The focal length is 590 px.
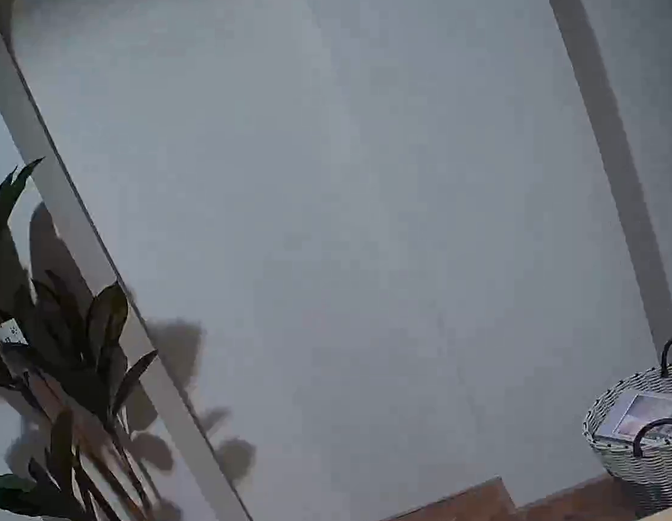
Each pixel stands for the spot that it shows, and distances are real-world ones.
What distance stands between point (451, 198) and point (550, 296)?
35.8 centimetres

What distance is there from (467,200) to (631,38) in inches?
26.01

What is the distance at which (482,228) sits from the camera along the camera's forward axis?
1459mm

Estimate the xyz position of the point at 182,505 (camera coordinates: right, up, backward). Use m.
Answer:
(-0.447, -0.682, -1.583)

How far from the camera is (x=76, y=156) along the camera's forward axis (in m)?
1.654

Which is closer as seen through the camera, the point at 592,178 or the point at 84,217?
the point at 592,178

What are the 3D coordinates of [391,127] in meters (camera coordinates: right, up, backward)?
(0.129, 0.319, -1.438)

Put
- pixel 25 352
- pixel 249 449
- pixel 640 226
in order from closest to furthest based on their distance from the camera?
pixel 25 352 < pixel 640 226 < pixel 249 449

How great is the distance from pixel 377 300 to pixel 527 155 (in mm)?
554

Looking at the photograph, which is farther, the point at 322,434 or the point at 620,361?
the point at 322,434

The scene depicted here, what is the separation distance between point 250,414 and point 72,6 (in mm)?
1231

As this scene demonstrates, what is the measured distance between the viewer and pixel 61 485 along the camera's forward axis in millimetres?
1319

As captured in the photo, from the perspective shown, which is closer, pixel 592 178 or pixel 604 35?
pixel 592 178

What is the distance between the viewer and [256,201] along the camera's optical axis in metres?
1.649

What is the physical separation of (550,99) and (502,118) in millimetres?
123

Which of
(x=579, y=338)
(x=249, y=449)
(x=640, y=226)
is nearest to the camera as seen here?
(x=579, y=338)

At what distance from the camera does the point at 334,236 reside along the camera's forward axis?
165.3 cm

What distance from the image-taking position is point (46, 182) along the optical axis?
1.524 metres

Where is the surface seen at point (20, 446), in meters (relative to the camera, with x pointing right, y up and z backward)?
(-0.898, -0.502, -1.569)

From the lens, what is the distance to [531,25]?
1.394 meters

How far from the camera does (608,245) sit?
4.770 feet

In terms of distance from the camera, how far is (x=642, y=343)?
1.483 metres

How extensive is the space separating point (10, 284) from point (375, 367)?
0.995 metres
